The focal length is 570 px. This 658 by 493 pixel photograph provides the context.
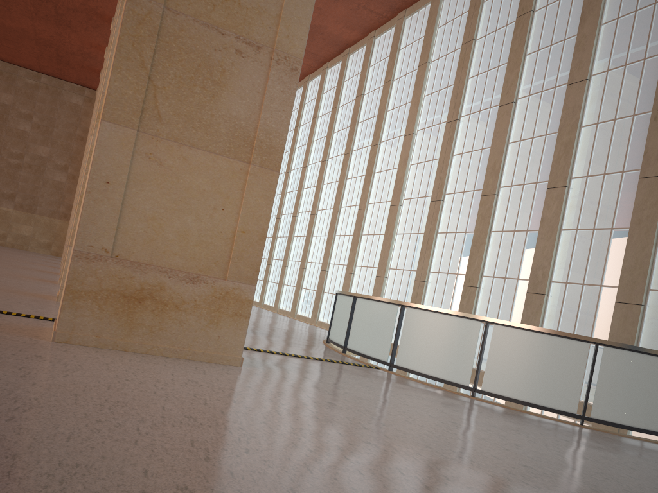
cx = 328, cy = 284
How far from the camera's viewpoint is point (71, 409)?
5352 millimetres

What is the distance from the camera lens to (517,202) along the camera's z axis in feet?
65.8

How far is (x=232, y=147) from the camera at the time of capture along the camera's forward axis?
978cm

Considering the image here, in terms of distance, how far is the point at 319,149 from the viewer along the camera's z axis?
37824 millimetres

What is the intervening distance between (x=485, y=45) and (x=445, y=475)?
21999 millimetres

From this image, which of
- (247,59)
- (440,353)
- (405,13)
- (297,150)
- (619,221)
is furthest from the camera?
(297,150)

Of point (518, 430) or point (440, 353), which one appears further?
point (440, 353)

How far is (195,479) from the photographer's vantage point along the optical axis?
423 cm

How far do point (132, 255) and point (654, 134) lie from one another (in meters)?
14.1

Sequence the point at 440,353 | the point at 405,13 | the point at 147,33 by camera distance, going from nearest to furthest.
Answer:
the point at 147,33, the point at 440,353, the point at 405,13

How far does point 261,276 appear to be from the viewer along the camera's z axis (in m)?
43.6

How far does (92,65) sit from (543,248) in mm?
45923

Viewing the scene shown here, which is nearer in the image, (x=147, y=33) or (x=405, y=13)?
(x=147, y=33)

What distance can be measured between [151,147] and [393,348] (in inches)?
298

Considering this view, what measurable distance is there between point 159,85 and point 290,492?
7259 millimetres

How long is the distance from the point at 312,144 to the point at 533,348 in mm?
29861

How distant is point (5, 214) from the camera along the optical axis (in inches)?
2173

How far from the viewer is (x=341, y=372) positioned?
39.5 feet

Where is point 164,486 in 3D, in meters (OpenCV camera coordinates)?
(-1.15, 1.42, 3.98)

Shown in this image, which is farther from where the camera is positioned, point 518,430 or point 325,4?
point 325,4

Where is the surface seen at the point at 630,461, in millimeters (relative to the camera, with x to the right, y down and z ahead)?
(4524, 2670, 8545)

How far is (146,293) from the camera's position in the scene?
931 centimetres

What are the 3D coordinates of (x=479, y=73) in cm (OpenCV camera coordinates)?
(621, -871, 2354)
